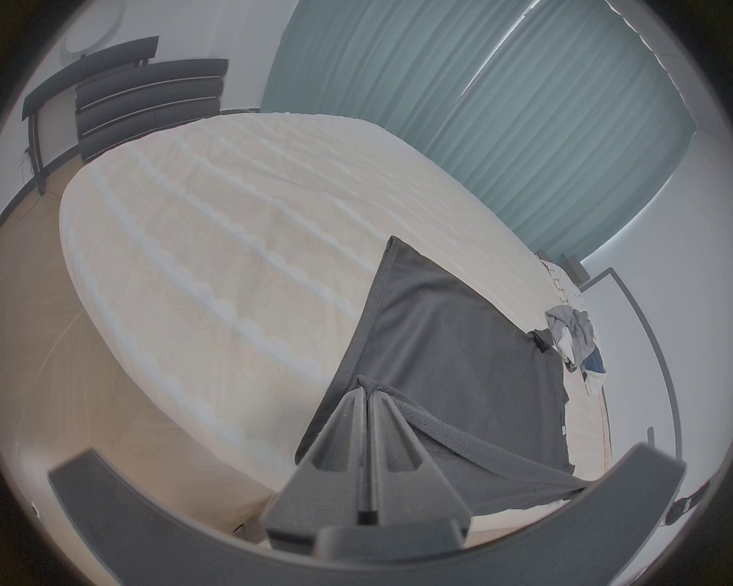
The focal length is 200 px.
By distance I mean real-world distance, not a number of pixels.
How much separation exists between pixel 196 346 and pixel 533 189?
1.94 m

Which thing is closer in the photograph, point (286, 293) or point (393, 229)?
point (286, 293)

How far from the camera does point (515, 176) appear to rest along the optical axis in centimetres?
113.5

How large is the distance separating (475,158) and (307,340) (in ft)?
5.57

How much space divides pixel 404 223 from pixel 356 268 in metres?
0.19

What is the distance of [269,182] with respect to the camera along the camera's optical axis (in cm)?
26.4

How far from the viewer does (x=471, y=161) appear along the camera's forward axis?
1211 mm

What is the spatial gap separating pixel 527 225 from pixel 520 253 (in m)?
0.82

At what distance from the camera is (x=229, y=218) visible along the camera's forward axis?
0.20 meters

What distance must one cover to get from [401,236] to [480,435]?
0.32 meters

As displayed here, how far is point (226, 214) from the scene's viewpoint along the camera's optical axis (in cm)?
19.7

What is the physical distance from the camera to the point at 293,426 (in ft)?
0.43

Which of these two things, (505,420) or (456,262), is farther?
(456,262)

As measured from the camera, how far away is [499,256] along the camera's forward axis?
0.58 meters

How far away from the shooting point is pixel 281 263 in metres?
0.20

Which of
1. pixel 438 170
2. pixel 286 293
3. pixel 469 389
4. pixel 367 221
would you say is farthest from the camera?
pixel 438 170

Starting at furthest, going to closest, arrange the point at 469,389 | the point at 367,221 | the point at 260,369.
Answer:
the point at 367,221 → the point at 469,389 → the point at 260,369

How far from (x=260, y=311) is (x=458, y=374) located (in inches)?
9.29

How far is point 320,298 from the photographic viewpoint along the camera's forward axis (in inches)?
8.01

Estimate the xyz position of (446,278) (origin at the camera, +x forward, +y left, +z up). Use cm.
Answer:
(31.5, -13.5, 2.5)

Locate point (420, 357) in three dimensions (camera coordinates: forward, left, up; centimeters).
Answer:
(21.3, -6.3, -7.2)

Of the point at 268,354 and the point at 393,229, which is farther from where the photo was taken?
the point at 393,229

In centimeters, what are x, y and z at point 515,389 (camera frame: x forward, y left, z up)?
(25.9, -24.8, -15.9)
